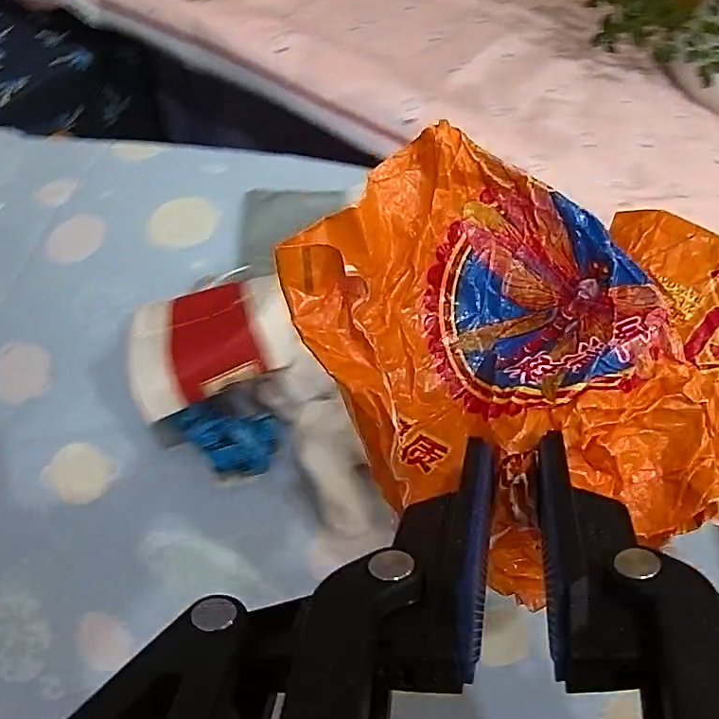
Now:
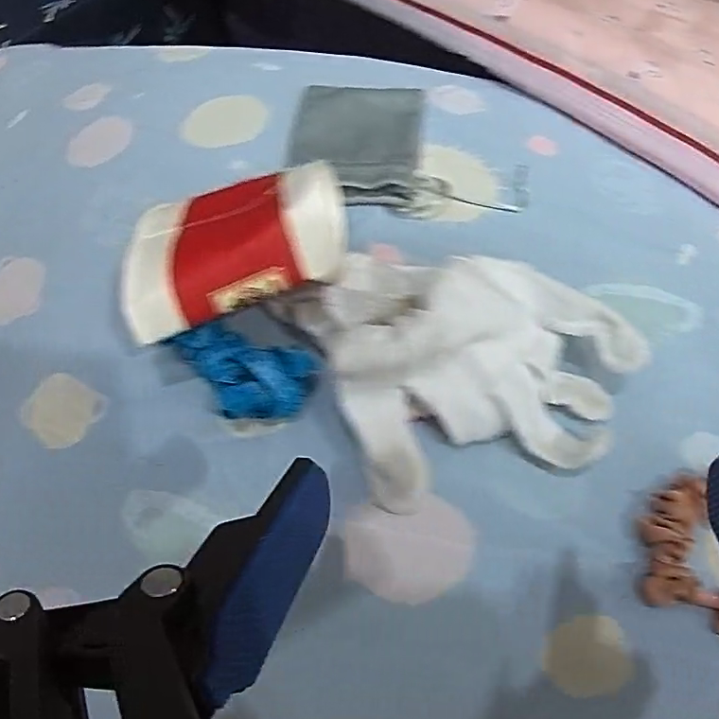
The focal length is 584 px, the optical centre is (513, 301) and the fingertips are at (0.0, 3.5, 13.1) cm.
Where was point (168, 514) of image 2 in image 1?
[178, 550]
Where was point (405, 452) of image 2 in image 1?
[350, 493]
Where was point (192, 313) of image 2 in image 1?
[190, 397]
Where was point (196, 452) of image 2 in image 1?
[193, 501]
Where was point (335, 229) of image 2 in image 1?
[293, 330]
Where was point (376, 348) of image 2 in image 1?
[325, 418]
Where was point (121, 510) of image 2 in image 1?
[139, 550]
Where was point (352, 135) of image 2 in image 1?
[291, 235]
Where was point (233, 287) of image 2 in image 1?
[220, 377]
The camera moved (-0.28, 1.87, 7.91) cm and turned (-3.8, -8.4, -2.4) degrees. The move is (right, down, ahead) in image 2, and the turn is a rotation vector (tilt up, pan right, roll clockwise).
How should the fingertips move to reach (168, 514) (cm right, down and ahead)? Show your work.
Match in image 1: (178, 550)
Lens distortion: too large to triangulate
Estimated depth: about 17.8 cm
Right of the camera: about -12.8 cm
Down from the camera: about 7.9 cm
Offset = (right, down, depth) - fingertips = (-12.8, 7.9, 17.8) - (0.0, 3.5, 13.1) = (-12.8, 4.4, 4.7) cm
Between the fingers? no
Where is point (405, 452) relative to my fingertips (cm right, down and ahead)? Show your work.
Match in image 1: (350, 493)
Lens distortion: too large to triangulate
Estimated depth: about 20.5 cm
Right of the camera: about -4.0 cm
Down from the camera: about 5.5 cm
Offset = (right, down, depth) - fingertips = (-4.0, 5.5, 20.5) - (0.0, 3.5, 13.1) = (-4.0, 2.0, 7.4) cm
Between the fingers? no
